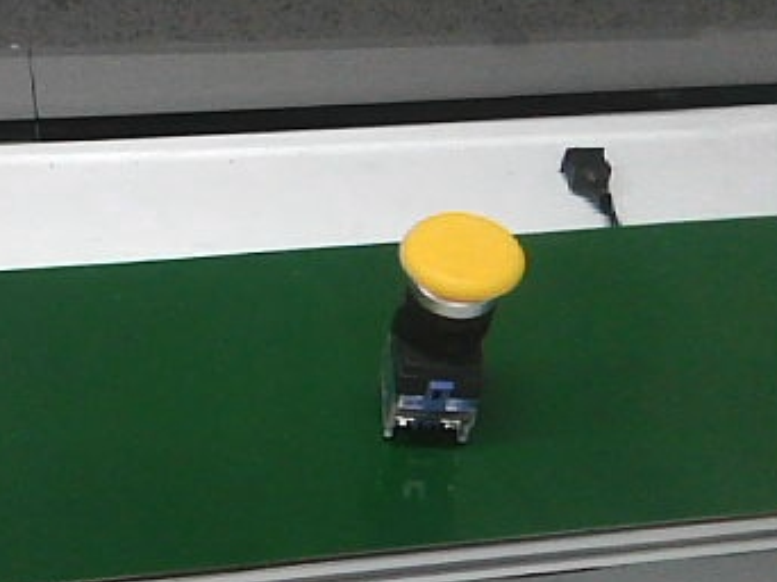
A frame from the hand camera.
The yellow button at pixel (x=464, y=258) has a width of 0.037 m.
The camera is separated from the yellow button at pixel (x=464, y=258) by 0.343 m.
